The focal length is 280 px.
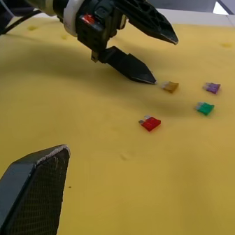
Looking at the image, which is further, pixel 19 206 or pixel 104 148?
pixel 104 148

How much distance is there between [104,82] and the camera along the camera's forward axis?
331mm

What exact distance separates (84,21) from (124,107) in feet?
0.32

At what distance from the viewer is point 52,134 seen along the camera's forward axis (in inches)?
10.36

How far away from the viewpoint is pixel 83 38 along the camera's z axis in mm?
309

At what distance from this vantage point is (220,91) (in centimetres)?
33.1

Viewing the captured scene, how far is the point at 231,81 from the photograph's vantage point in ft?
1.14

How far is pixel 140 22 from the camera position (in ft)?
0.88

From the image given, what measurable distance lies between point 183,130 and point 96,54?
136 mm

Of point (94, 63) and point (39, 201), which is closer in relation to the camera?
point (39, 201)

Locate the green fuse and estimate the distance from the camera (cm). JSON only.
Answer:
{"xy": [206, 108], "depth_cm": 29.8}

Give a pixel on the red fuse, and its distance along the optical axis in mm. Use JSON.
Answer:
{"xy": [151, 124], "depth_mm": 272}

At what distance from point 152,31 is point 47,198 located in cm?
22.0

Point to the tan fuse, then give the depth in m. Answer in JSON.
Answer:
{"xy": [171, 87], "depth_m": 0.325}

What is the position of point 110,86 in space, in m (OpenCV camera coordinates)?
(-0.008, -0.035, 0.326)

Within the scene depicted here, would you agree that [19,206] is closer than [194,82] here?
Yes

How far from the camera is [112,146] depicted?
0.837 ft

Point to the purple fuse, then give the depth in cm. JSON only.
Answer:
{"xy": [213, 88], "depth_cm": 32.8}

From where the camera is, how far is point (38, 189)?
2.92 inches

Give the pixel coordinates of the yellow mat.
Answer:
(208, 192)

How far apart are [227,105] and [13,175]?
0.29 m

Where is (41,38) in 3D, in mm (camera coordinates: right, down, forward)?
(-106, -110, 404)
